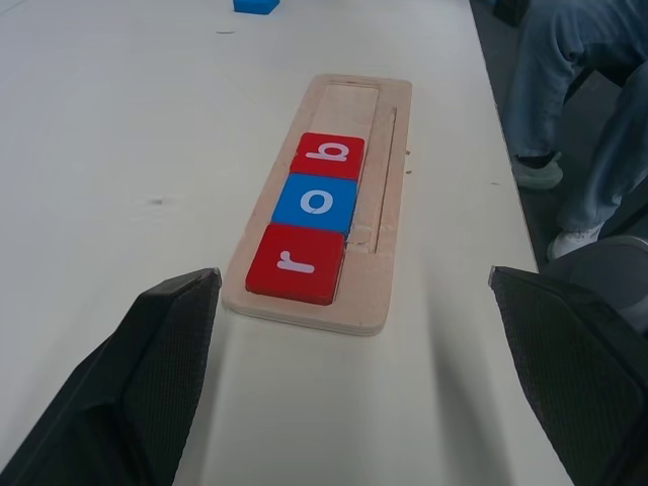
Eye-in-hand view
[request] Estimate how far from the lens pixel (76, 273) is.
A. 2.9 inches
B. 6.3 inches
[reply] B
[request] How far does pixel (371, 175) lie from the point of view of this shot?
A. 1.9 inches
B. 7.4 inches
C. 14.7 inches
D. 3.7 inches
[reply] B
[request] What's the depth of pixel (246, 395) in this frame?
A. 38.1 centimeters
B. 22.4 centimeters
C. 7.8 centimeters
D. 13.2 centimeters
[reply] D
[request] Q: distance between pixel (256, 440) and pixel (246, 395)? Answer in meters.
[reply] 0.015 meters
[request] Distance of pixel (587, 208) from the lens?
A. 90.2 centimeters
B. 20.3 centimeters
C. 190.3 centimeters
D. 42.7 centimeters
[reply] A
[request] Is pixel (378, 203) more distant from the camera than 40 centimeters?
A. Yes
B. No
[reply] B
